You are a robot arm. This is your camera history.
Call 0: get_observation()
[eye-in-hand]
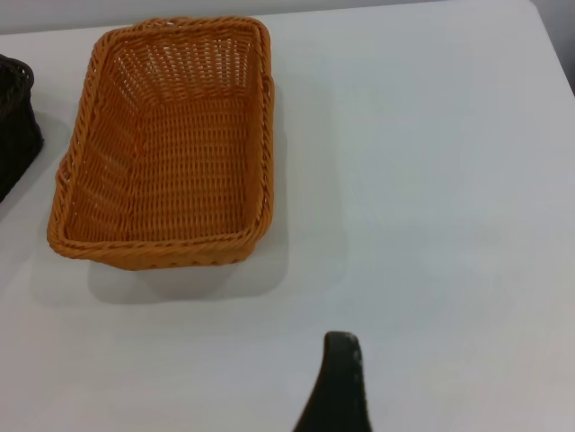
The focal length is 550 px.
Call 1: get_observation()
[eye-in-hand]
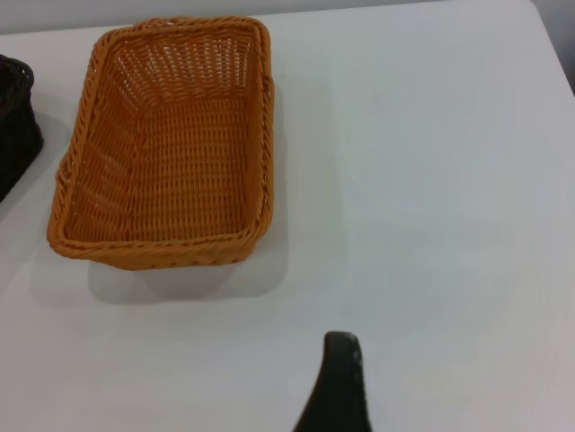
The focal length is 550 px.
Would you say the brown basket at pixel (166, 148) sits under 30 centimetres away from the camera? No
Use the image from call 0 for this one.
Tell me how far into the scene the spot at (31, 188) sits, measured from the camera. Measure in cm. Looks like 62.3 centimetres.
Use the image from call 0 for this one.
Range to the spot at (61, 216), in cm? About 48.4 centimetres from the camera.
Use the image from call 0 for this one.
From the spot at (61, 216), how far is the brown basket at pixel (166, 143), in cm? Around 18.2 centimetres, point to point.
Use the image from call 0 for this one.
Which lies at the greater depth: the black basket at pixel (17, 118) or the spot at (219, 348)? The black basket at pixel (17, 118), I'd say.
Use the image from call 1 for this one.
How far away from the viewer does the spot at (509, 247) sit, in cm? 53.2 centimetres.
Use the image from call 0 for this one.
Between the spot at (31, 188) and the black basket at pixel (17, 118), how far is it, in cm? Roughly 7.9 centimetres in a straight line.
